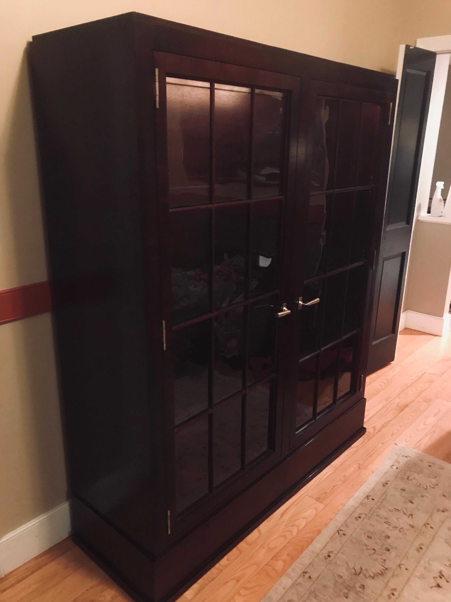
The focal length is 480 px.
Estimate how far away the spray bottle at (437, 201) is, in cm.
387.9
